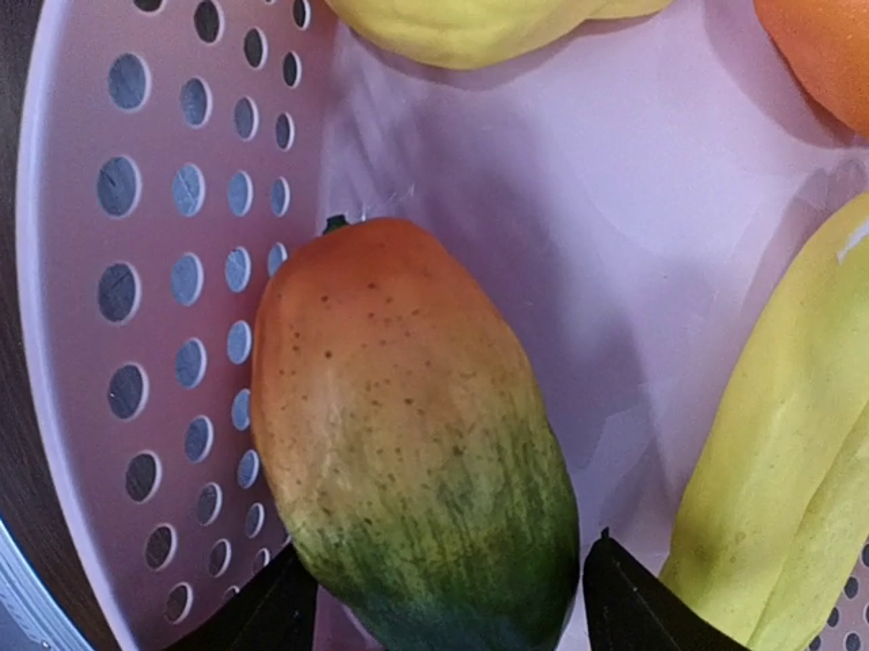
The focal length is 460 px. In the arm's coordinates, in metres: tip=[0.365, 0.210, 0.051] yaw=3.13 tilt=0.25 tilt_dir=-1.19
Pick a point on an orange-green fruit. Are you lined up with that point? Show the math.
Orange-green fruit: at (417, 478)
Going straight down, the gripper lands at: (448, 569)
Offset right in the picture ≈ -0.002 m
Offset up in the picture ≈ 0.034 m
Picture right, in the arm's axes = (cos(yaw), sin(yaw)) = (cos(3.13), sin(3.13)) = (-1.000, 0.012)
Picture up, in the arm's axes = (-sin(yaw), cos(yaw)) = (-0.012, -1.000)
Move = offset right × picture right + offset up × picture up = -0.002 × (-1.000, 0.012) + 0.034 × (-0.012, -1.000) = (0.002, -0.034) m
Goal = tip + move = (0.365, 0.210) + (0.002, -0.034) = (0.367, 0.176) m
Length of the move = √(0.002² + (-0.034)²) = 0.034 m
Lined up (within 0.02 m)? 0.034 ≥ 0.02, so no
